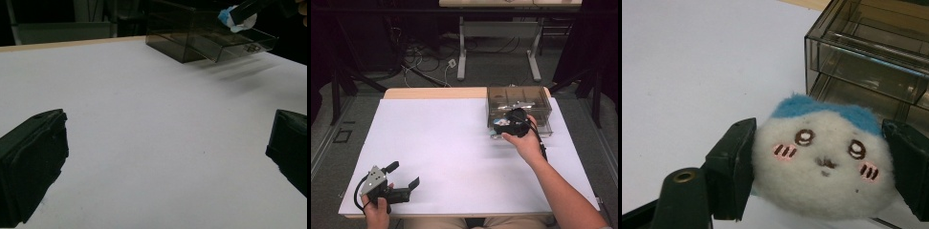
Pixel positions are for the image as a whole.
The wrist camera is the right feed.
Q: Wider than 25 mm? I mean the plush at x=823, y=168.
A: yes
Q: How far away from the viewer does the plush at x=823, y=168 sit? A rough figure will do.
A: approximately 72 mm
